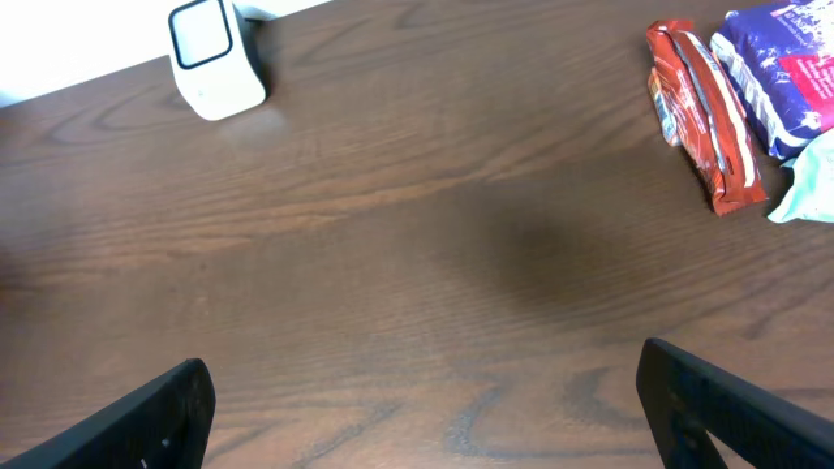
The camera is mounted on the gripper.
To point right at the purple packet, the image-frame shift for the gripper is up.
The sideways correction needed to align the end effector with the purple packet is 0.281 metres to the right.
